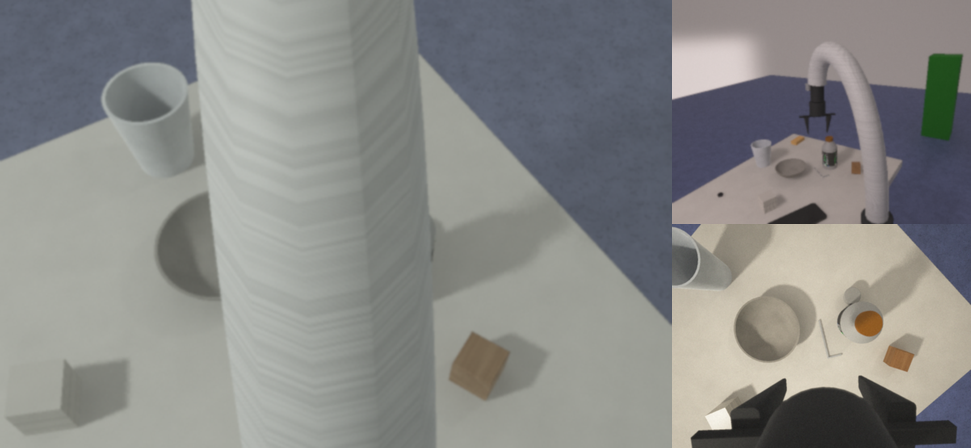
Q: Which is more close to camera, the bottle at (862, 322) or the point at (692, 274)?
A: The bottle at (862, 322)
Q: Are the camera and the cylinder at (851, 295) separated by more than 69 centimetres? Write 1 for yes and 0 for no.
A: 0
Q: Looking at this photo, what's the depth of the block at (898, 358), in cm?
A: Approx. 27.6 centimetres
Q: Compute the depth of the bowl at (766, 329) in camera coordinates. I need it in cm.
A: Approx. 30.6 centimetres
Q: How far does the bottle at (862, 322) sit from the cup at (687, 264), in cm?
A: Approx. 30.5 centimetres
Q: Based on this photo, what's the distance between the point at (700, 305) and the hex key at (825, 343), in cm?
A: Approx. 25.5 centimetres
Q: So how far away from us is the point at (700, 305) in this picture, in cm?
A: Approx. 30.9 centimetres
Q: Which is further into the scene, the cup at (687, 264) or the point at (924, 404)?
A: The point at (924, 404)
